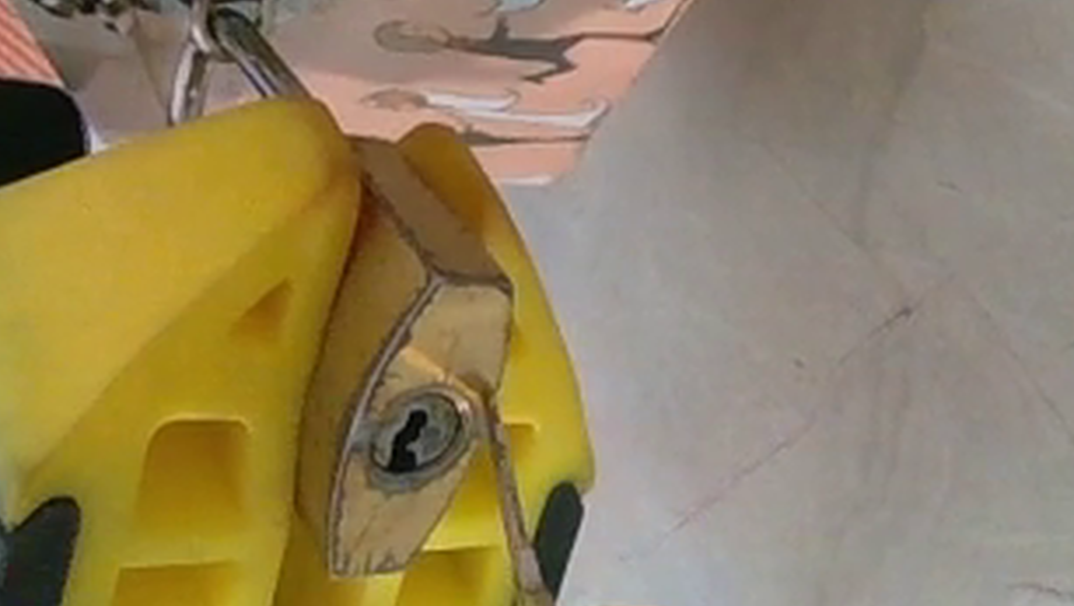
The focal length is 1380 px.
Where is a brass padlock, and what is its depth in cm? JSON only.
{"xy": [386, 383], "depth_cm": 10.9}
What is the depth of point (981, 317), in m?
0.204
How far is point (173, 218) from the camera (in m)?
0.114
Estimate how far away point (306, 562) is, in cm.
12.5
